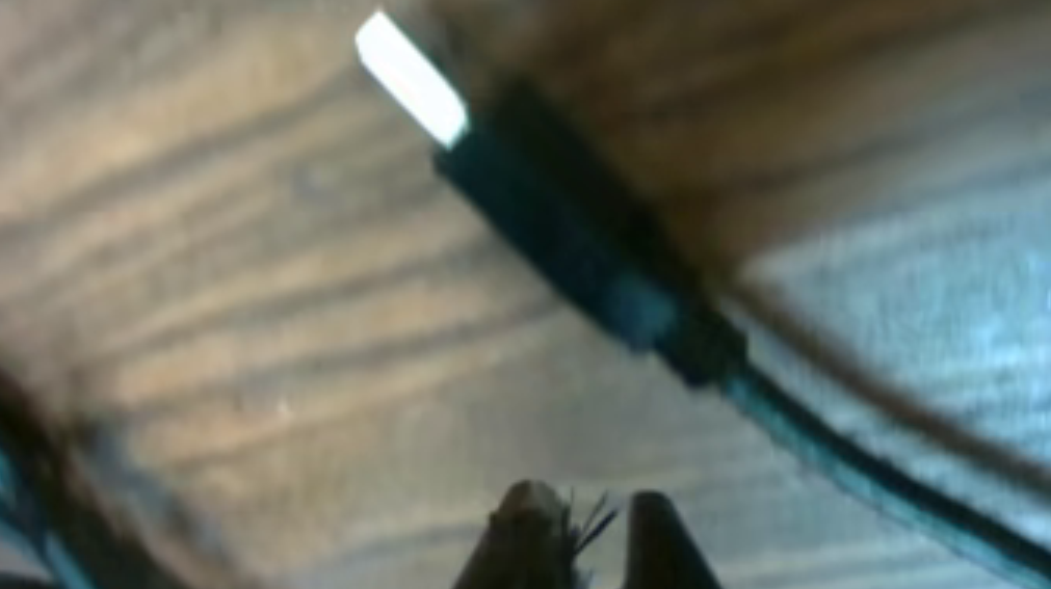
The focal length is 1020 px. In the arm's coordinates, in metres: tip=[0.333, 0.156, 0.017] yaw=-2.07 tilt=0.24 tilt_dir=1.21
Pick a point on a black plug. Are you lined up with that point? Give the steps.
Black plug: at (556, 222)
Spot straight below the gripper: (663, 378)
Gap right in the picture: about -0.011 m
Gap up in the picture: about 0.022 m
Picture right, in the arm's axes = (cos(yaw), sin(yaw)) = (cos(-2.07), sin(-2.07)) = (-0.479, -0.878)
Picture up, in the arm's axes = (-sin(yaw), cos(yaw)) = (0.878, -0.479)
Move = gap right * picture right + gap up * picture up = -0.011 * (-0.479, -0.878) + 0.022 * (0.878, -0.479) = (0.025, -0.001) m
New position = tip + move = (0.333, 0.156) + (0.025, -0.001) = (0.358, 0.155) m
Distance to move = sqrt(0.025^2 + (-0.001)^2) = 0.025 m
Lined up (within 0.02 m)? 0.025 >= 0.02, so no
